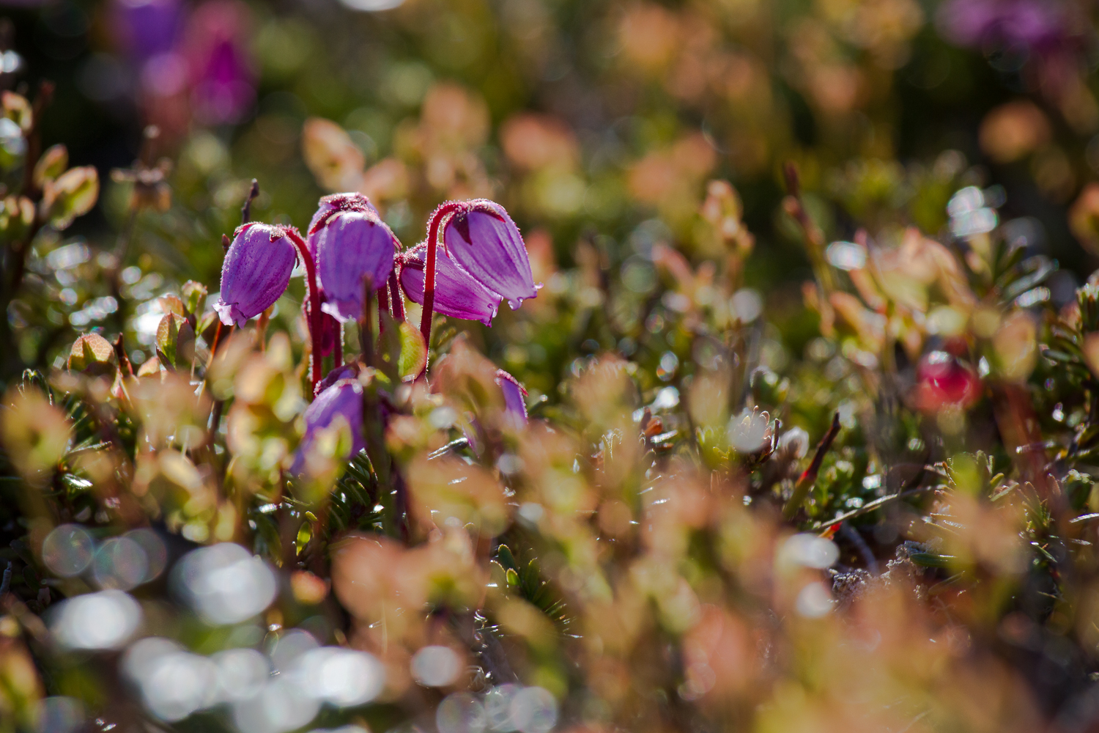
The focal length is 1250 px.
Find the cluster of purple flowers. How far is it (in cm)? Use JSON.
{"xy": [382, 273], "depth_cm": 8.1}
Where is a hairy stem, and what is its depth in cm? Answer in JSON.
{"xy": [431, 270], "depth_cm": 8.7}
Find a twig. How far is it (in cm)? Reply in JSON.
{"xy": [807, 226], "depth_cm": 10.7}
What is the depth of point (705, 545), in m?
0.073
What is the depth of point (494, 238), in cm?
8.8
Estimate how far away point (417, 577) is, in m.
0.070
